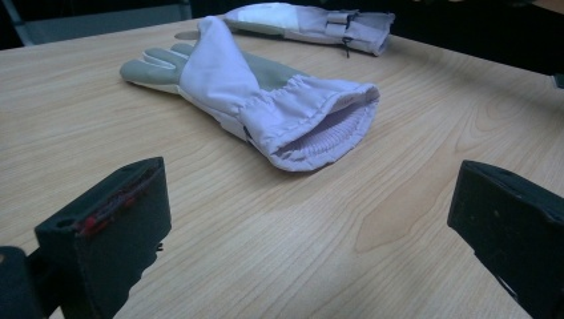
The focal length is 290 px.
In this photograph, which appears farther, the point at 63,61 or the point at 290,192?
the point at 63,61

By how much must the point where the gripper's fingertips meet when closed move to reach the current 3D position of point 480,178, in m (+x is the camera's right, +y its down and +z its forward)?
(0.043, -0.002, -0.038)

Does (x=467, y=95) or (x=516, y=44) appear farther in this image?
(x=516, y=44)

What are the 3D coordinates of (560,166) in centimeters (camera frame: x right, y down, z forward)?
(19.9, 0.5, 20.5)

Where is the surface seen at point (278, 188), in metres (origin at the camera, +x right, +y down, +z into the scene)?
(-0.002, 0.018, 0.183)

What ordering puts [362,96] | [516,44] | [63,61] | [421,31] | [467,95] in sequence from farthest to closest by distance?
[421,31], [516,44], [63,61], [467,95], [362,96]

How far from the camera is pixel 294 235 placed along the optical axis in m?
0.154

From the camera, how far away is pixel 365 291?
5.16 inches

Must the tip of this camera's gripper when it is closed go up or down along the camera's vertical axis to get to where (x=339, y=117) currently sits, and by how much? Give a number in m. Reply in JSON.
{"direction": "up", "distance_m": 0.038}

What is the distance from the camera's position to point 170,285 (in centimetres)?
13.1

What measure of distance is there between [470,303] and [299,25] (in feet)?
1.207

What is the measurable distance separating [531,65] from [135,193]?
49.9 cm

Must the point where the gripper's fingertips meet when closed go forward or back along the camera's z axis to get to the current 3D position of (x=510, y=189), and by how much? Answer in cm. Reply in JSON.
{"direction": "back", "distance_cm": 4.6}

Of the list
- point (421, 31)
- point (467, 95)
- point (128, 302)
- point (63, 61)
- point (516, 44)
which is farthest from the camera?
point (421, 31)

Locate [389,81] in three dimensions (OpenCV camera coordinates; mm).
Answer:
(117, -85, 315)

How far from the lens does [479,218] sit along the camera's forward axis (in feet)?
0.250

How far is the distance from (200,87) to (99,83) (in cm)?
14.5

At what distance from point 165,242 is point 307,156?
0.318 feet

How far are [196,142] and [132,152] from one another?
45 millimetres

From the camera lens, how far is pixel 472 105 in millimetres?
276

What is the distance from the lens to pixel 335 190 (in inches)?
7.17

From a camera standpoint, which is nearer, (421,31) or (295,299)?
(295,299)

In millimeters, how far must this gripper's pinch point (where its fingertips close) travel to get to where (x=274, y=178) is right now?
77

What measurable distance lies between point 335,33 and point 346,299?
34.4cm

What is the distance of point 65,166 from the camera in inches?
7.60

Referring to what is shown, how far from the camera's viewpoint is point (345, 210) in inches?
6.66

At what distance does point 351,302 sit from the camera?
12.7 centimetres
